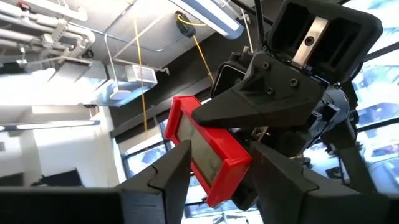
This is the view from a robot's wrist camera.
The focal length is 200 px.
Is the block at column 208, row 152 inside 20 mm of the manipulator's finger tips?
yes

